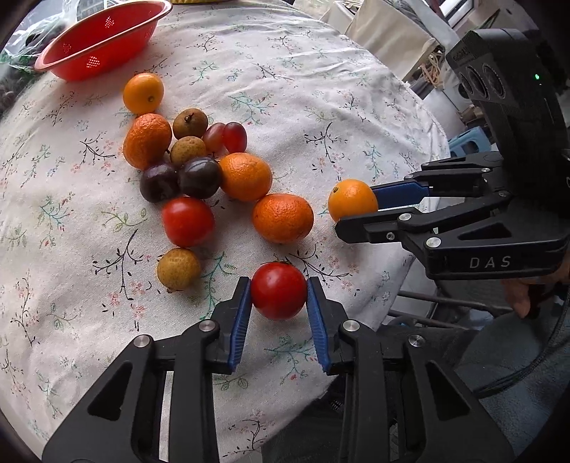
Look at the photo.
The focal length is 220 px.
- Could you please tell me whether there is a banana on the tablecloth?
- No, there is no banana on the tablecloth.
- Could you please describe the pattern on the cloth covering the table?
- The cloth is whitish with a printed pattern of thin branches, leaves and small flowers.
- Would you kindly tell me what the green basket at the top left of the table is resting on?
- The basket is actually red, and it is resting on the tablecloth.
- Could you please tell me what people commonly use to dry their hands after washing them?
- A towel
- Am I right that the surface at (120, 91) is closer to the camera than the surface at (217, 61), or not? True or false?
- True.
- How far apart are the surface at (217, 61) and the red tomato seen at (279, 290) in real space, point to point in centimetres? Tell me briefly.
- Around 24.8 cm, point to point.
- Please report the distance between the lens and the red tomato seen at (279, 290). Answer in centimetres. Tell me briefly.
- Approximately 10.5 cm.
